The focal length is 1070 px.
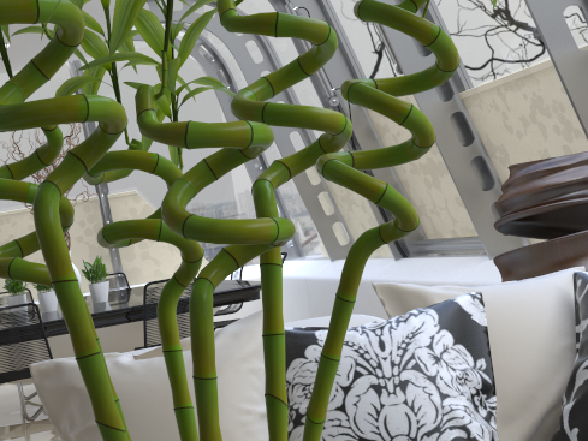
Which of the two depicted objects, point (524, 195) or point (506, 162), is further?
point (506, 162)

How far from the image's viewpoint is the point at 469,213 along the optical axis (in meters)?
6.53

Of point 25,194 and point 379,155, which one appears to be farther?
point 25,194

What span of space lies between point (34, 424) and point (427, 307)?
5.45 m

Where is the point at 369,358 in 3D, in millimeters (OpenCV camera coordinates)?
(170, 313, 2441)

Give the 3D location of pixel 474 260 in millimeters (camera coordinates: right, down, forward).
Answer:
(1113, 248, 6772)

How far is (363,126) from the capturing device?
792cm

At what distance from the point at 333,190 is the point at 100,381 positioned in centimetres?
854

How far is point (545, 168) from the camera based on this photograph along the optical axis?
13.5ft

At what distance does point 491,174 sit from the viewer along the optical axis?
6588 millimetres

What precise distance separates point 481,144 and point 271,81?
565 centimetres

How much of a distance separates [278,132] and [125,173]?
27.4 feet

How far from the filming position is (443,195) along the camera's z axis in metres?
7.38

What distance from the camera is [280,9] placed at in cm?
787

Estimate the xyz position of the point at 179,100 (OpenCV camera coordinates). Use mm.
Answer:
(-1179, -1241, 10953)

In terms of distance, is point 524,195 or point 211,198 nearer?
point 524,195

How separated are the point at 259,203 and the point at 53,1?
0.90 feet

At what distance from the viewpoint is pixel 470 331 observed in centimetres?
258

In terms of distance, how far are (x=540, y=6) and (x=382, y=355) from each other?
9.79ft

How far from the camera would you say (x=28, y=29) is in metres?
1.05

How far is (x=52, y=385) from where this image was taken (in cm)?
248

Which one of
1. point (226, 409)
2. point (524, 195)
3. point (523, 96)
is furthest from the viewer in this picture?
point (523, 96)

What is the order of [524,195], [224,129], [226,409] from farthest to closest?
[524,195] > [226,409] > [224,129]
